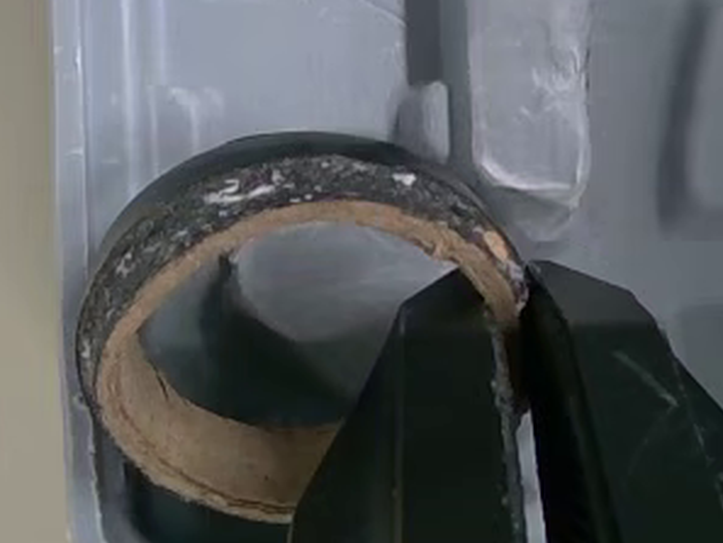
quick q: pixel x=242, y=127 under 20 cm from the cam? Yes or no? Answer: yes
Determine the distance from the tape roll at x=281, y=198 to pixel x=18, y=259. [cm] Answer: roughly 4.3 cm
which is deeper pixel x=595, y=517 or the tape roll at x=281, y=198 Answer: the tape roll at x=281, y=198
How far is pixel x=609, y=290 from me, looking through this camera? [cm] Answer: roughly 8.8 cm
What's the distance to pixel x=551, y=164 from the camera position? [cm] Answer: roughly 10.6 cm
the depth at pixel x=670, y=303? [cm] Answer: roughly 11.6 cm
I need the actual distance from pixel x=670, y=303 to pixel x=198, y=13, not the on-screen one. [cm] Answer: roughly 6.5 cm
